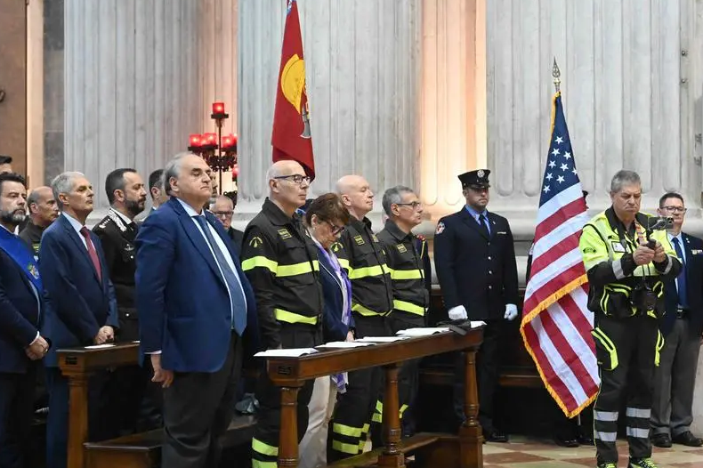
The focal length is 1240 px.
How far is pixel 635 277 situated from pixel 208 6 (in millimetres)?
5966

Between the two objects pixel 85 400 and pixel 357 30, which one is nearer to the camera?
pixel 85 400

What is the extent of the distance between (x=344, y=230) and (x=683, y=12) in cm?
310

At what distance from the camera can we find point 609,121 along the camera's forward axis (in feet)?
27.4

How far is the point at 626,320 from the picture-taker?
6560 millimetres

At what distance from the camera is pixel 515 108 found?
8621 millimetres

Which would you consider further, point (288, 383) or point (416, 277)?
point (416, 277)

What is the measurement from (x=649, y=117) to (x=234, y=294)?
13.5 feet

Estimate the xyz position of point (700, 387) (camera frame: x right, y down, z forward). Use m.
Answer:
(2.28, 1.00, 8.15)

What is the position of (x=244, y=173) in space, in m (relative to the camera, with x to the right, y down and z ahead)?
(-0.81, -0.45, 9.39)

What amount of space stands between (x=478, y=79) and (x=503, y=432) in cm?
352

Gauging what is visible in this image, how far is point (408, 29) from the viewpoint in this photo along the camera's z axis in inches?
361

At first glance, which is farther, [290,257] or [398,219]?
[398,219]

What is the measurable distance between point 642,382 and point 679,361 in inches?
59.9

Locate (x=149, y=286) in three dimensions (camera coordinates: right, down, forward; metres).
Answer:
(-0.81, 0.21, 4.98)

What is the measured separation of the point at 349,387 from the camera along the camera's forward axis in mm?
6441

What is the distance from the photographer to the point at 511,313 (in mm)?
8071

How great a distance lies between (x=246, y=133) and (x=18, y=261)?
11.9ft

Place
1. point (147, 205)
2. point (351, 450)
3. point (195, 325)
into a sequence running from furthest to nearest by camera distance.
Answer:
point (147, 205)
point (351, 450)
point (195, 325)

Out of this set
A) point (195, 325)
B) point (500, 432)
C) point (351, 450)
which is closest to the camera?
point (195, 325)

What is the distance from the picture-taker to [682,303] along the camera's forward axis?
803cm

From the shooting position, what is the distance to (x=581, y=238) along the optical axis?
6685 millimetres

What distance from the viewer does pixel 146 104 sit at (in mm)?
10404
